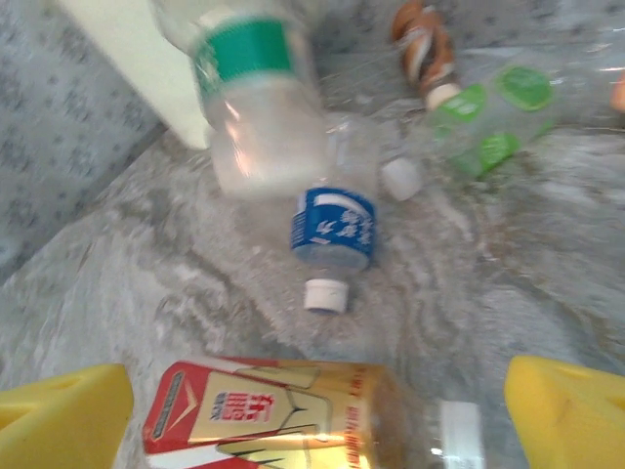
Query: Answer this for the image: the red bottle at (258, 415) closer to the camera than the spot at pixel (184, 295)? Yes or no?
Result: yes
